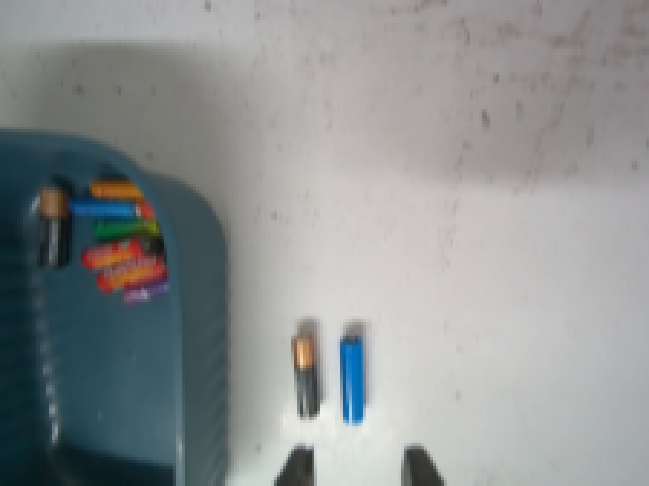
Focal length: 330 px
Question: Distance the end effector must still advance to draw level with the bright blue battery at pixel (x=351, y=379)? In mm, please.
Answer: about 87 millimetres

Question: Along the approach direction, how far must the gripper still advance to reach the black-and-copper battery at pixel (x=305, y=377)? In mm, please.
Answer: about 90 millimetres

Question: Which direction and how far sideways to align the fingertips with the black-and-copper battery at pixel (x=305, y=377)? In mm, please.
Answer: left 28 millimetres

